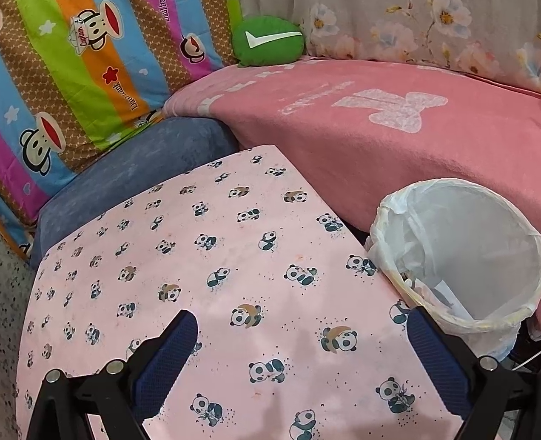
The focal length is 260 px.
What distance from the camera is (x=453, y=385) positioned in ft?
0.184

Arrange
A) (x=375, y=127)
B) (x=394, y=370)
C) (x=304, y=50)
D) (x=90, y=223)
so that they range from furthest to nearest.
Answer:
(x=304, y=50) → (x=90, y=223) → (x=375, y=127) → (x=394, y=370)

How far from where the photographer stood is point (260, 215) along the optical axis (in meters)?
0.382

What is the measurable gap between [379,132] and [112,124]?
37.31 inches

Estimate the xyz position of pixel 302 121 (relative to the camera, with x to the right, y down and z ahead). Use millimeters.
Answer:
(65, -212, 532)

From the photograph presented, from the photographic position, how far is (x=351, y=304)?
247mm

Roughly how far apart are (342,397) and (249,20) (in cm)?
144.9

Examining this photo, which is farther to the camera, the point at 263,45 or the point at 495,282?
the point at 263,45

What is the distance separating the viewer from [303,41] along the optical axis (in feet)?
3.508

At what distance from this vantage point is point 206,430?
0.182 meters

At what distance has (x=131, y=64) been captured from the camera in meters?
0.783

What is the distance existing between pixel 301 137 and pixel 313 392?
489mm

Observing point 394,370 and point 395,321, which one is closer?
point 394,370

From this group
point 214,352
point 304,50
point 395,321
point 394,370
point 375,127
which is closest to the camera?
point 394,370

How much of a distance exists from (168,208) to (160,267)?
13.9 centimetres

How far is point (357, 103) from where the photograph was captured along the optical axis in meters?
0.529

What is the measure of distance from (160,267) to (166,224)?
0.301ft

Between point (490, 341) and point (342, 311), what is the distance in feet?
0.585

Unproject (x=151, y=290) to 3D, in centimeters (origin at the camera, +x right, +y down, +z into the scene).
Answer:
(-16.6, 9.2, 32.4)

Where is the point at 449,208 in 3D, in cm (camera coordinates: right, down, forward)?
(28.6, -2.3, 35.1)

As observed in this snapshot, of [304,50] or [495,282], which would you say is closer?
[495,282]

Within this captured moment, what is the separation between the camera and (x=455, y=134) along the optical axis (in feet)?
1.233

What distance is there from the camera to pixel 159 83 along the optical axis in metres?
0.922
